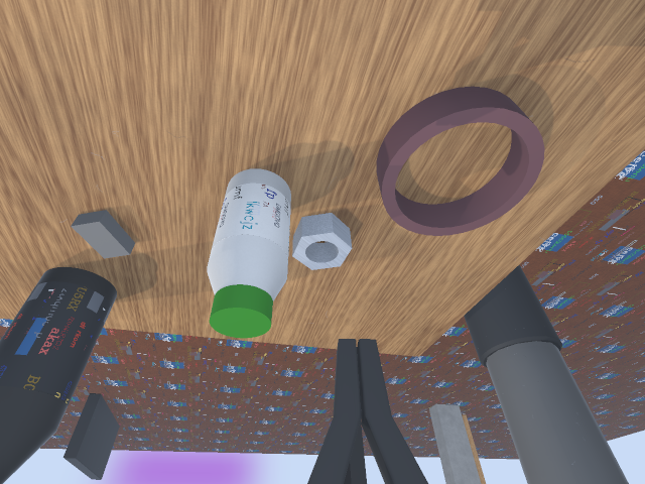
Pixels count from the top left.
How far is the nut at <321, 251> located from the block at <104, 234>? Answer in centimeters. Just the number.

15.7

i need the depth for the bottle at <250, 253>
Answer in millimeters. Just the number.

172

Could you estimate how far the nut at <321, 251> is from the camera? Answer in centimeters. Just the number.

26.7

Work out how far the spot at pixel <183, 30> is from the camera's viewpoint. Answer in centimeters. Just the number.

16.1

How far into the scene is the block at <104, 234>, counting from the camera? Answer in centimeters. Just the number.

24.1

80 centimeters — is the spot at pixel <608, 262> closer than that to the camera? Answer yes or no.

No.

